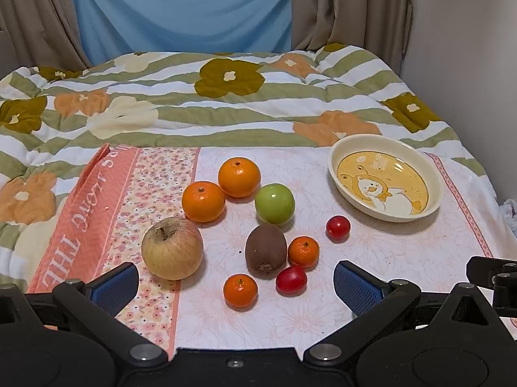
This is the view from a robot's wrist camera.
Q1. Which one is less deep in the scene, the striped flowered quilt at (49, 119) or the green apple at (274, 200)?
A1. The green apple is nearer.

Q2. How far should the jaws open to grab the green apple at (274, 200)?
A2. It's about 2.0 inches across.

Q3. Could you tell me how far apart the green apple at (274, 200) and the striped flowered quilt at (49, 119) really are?
A3. Straight line: 37.3 inches.

